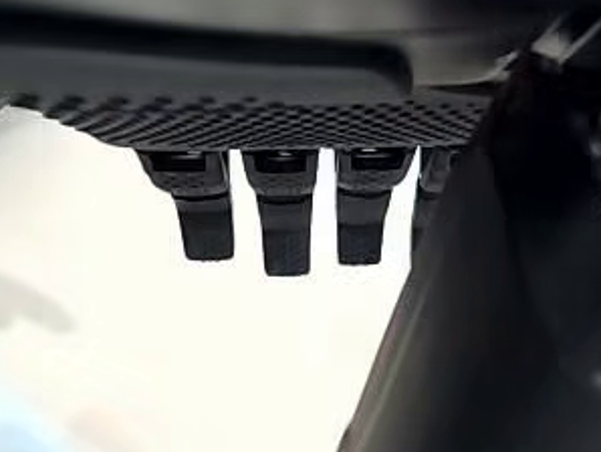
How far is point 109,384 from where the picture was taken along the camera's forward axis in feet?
1.006

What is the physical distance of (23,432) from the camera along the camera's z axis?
27.1cm

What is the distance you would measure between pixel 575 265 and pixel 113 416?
29.0 centimetres

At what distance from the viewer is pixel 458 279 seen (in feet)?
0.199

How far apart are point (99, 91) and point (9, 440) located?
0.245 meters

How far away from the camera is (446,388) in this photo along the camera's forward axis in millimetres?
61

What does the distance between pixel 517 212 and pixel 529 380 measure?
0.58 inches

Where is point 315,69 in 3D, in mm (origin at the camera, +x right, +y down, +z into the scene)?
(2, -16, 63)

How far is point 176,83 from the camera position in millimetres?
66

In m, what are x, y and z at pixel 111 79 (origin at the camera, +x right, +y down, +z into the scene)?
(-0.020, -0.016, 0.065)

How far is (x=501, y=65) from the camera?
0.206 ft

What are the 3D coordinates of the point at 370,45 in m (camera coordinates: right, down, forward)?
(0.007, -0.018, 0.059)

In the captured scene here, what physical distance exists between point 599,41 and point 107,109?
0.185ft

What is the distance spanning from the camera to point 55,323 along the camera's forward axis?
298 mm

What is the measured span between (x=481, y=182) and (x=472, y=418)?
0.023 metres

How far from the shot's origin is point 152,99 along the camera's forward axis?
0.073 meters

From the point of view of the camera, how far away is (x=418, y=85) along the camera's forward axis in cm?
7.3

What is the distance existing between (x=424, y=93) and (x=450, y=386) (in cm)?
3.6
